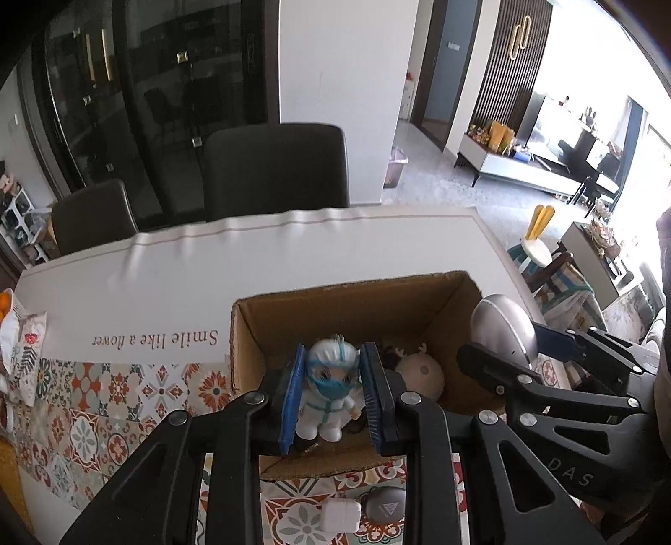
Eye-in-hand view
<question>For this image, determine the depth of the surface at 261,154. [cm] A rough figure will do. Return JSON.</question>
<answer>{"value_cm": 56}</answer>
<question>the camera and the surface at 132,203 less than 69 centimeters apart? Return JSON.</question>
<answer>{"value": false}</answer>
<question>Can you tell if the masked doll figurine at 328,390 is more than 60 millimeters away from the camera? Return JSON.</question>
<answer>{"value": true}</answer>
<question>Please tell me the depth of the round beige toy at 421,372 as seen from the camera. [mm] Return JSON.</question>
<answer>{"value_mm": 286}</answer>
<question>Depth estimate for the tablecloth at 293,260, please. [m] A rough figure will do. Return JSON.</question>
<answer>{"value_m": 0.44}</answer>
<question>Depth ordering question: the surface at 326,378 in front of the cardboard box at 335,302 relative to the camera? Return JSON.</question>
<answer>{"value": true}</answer>
